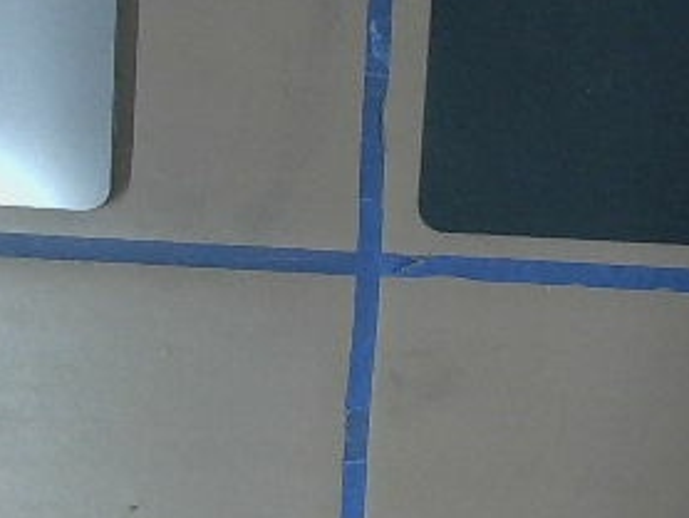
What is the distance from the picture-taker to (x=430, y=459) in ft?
1.596

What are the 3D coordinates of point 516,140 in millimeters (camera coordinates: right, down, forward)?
(70, -48, 474)

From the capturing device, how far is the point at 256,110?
476 mm

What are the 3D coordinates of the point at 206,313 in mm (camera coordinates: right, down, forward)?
(-58, 23, 482)

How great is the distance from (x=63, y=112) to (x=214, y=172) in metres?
0.065

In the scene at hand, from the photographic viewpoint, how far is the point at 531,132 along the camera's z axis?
18.65 inches

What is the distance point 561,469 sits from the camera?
487 mm

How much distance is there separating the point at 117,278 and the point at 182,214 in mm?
38

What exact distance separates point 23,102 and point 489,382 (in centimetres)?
22.3

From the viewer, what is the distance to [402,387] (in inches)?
19.06

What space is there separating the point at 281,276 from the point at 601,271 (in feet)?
0.435

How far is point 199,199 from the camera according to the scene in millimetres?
479

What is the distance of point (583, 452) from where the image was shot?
1.595 ft

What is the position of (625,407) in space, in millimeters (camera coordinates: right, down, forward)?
(119, 63, 485)

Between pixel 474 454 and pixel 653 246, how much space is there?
0.114m

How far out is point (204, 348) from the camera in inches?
19.02

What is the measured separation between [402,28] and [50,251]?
0.171 metres

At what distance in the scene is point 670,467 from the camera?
48.7cm
